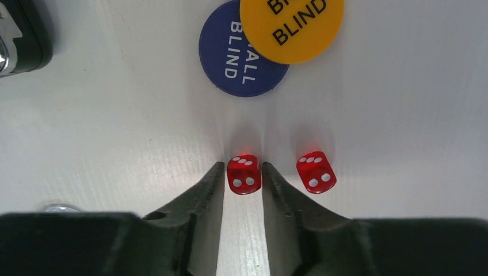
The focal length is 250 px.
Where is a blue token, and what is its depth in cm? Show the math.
Position in the image: (241, 54)
Edge pixels: (208, 18), (264, 92)
Size in pixels = √((264 − 208)² + (92 − 18)²) = 93 px
Actual size ≈ 4.6 cm
Depth = focal length × actual size ÷ size in pixels = 250 × 4.6 ÷ 93 = 12.4 cm
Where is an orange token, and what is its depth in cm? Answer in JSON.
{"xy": [290, 25], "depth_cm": 11.6}
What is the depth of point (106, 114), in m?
0.146
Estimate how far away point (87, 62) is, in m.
0.136
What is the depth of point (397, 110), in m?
0.134
